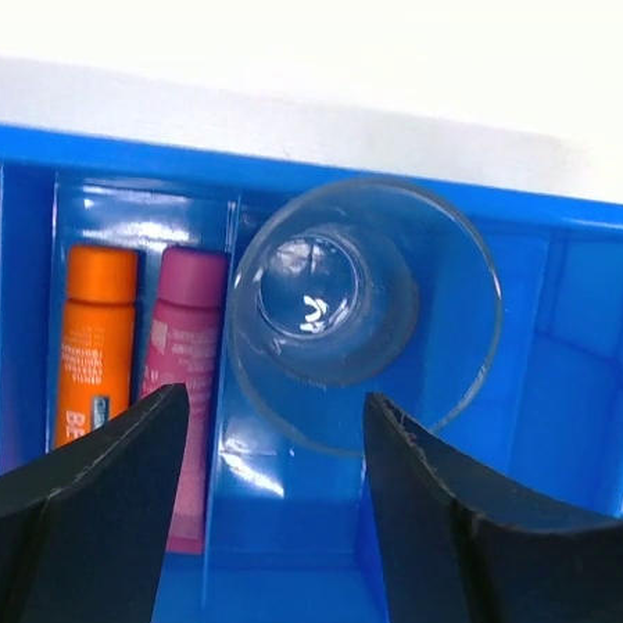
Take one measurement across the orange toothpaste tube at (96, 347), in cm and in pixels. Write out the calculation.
Real size ≈ 2.9 cm
Endpoints: (61, 345), (131, 349)
Size in pixels = √((131 − 61)² + (349 − 345)²) = 70 px
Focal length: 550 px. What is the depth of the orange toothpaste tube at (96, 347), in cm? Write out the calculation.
Depth = focal length × real size ÷ size in pixels = 550 × 2.9 ÷ 70 = 22.8 cm
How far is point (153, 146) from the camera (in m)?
0.170
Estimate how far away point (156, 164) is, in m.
0.171
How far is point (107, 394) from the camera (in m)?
0.235
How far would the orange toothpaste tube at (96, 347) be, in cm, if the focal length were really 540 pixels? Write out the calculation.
Depth = focal length × real size ÷ size in pixels = 540 × 2.9 ÷ 70 = 22.4 cm
